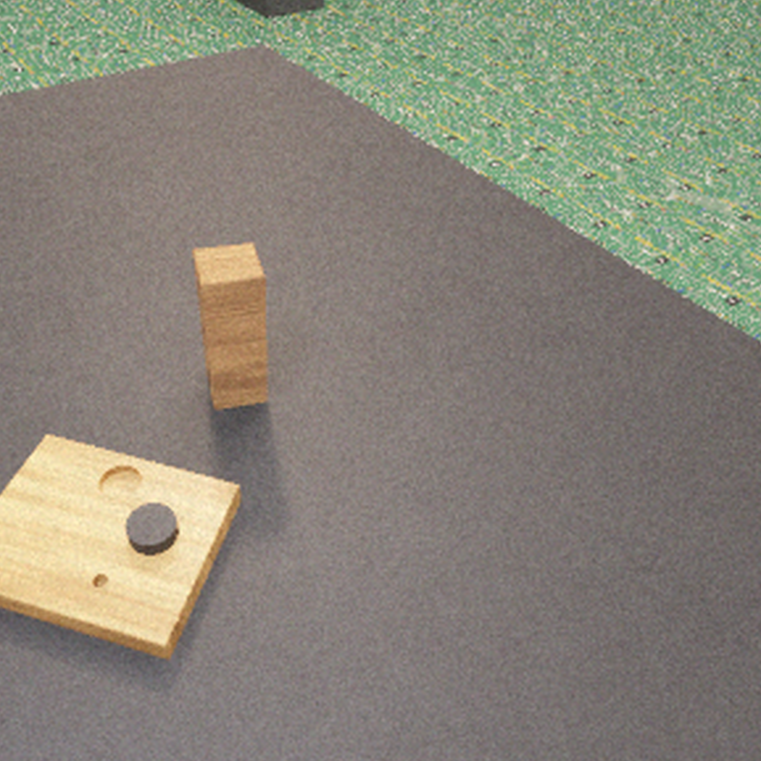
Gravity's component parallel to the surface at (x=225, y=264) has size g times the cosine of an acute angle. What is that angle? 90°
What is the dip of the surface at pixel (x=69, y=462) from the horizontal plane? 0°
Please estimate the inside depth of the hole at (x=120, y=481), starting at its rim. 0.5 cm
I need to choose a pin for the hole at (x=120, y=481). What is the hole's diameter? 1.9 cm
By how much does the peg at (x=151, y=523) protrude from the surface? 0.8 cm
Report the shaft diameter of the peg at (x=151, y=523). 2.1 cm
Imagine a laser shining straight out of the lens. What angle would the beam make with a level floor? 44°
